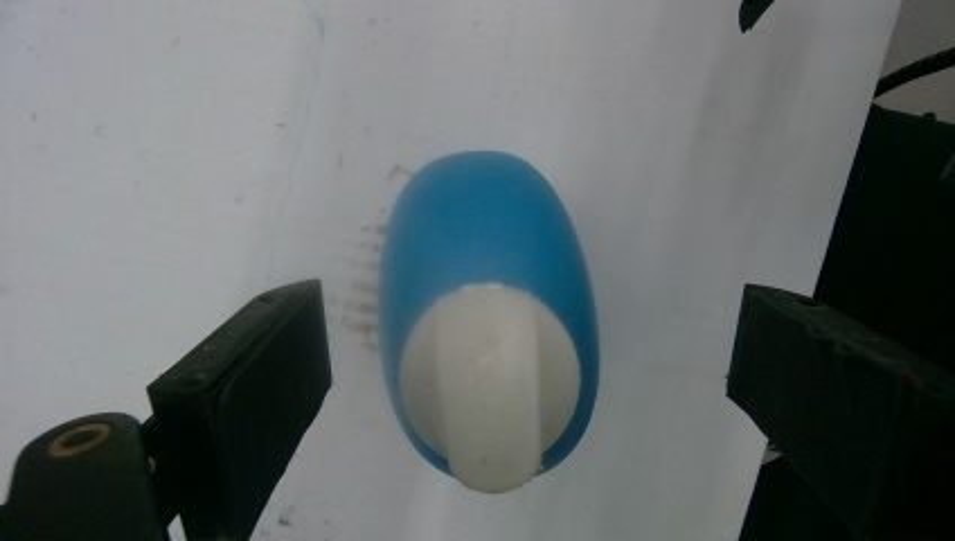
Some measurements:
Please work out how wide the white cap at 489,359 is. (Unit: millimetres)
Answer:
Best guess: 31 millimetres.
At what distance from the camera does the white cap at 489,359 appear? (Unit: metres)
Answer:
0.082 metres from the camera.
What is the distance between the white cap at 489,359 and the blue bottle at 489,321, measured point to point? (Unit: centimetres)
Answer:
0.7 centimetres or so.
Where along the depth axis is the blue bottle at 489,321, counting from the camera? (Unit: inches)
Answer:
It's 3.4 inches away.
